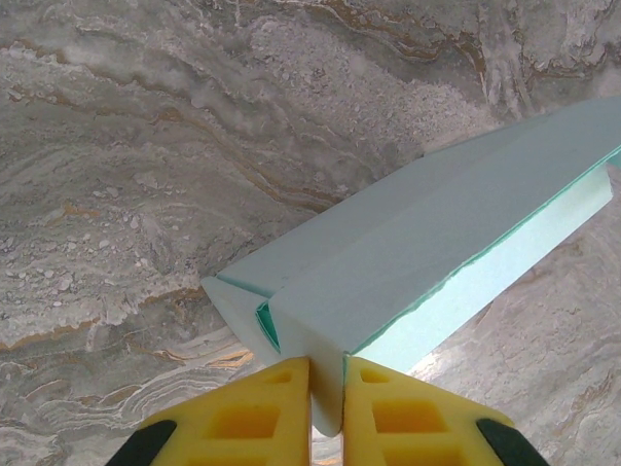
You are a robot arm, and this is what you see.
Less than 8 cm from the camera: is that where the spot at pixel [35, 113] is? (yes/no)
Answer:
no
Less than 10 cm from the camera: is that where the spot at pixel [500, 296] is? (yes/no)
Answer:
no
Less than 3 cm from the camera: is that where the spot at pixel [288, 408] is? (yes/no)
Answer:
no
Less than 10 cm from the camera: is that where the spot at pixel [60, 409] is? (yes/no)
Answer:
no
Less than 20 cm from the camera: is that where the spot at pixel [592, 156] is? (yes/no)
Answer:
yes
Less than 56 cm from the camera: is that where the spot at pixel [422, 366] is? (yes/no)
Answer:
yes
